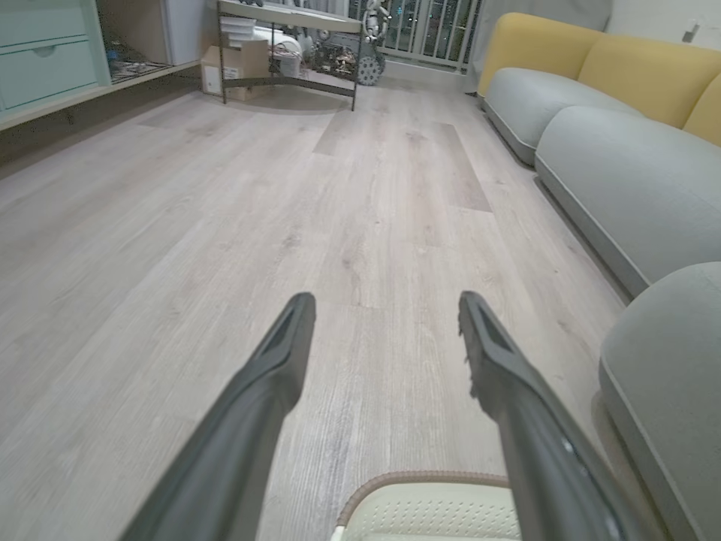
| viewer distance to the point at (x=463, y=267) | 1018 millimetres |
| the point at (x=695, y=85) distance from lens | 1406 millimetres |
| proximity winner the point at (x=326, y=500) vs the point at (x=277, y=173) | the point at (x=326, y=500) |
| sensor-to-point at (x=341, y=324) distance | 798 millimetres |
